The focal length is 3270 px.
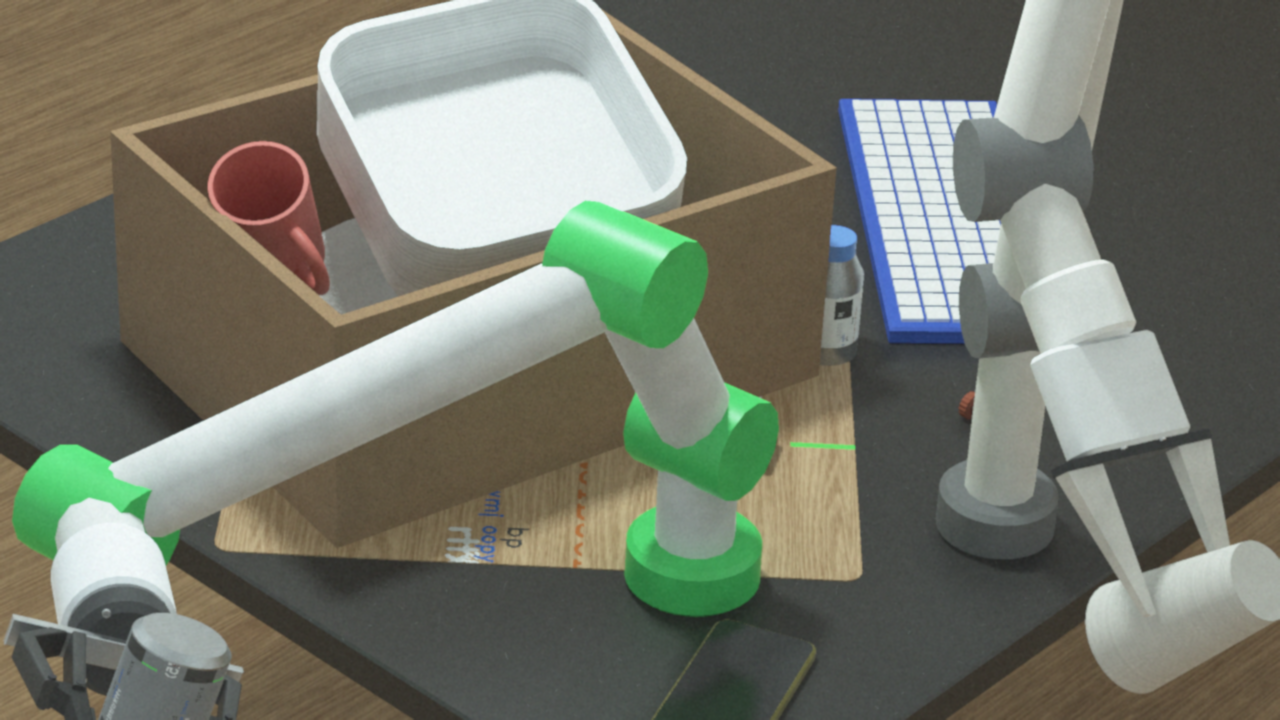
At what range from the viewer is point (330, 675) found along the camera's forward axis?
309.3 centimetres

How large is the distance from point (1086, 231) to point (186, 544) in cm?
64.2

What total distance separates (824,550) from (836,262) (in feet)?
0.820

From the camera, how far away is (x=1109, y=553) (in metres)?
1.822

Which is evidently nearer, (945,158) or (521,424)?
(521,424)

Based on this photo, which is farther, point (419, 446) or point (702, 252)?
point (419, 446)

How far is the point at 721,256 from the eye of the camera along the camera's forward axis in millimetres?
2222

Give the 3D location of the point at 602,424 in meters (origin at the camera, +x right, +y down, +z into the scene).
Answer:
(-0.026, 0.044, 2.230)

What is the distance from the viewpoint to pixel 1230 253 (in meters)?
2.515

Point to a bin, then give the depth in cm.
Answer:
(487, 132), 229.8 cm

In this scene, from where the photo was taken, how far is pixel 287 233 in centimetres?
216.4

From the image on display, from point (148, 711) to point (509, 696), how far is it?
0.399 meters

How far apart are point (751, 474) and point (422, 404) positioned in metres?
0.253

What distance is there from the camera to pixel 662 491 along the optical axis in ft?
6.798

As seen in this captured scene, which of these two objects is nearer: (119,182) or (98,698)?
(119,182)

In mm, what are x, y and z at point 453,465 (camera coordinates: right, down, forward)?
(-123, 70, 2164)

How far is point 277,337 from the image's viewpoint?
2120 mm

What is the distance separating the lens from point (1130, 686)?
1.865 metres

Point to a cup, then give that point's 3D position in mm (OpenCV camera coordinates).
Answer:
[1184, 616], at (303, 143, 1817)
